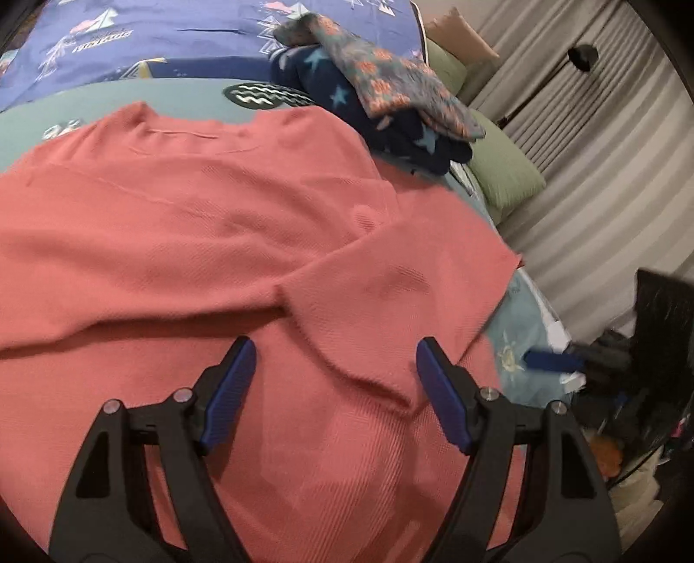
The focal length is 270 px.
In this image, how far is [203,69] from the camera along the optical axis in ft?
1.072

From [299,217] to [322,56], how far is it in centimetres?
24.3

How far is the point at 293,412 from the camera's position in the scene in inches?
4.00

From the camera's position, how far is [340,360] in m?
0.120

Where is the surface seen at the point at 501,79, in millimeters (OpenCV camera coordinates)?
(827, -1001, 873)

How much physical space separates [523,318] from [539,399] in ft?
0.314

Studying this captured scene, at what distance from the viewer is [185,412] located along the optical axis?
0.063m

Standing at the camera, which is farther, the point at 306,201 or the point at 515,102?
the point at 515,102

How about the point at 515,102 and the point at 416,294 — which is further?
the point at 515,102

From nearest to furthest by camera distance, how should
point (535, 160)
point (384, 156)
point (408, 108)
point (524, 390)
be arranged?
point (524, 390) < point (408, 108) < point (384, 156) < point (535, 160)

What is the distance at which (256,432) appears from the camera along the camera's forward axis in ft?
0.298

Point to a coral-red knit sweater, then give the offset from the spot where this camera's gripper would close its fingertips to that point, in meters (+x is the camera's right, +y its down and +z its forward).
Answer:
(226, 225), offset (-0.061, -0.063, 0.008)

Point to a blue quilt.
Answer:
(152, 39)

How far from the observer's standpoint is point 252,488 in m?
0.076

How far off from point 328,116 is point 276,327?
0.190 metres

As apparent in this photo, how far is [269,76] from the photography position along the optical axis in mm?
391

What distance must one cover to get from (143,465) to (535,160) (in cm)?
138.1

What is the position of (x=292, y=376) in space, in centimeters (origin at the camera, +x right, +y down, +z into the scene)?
(-2.0, 4.3, 11.1)

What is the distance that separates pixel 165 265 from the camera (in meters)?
0.111
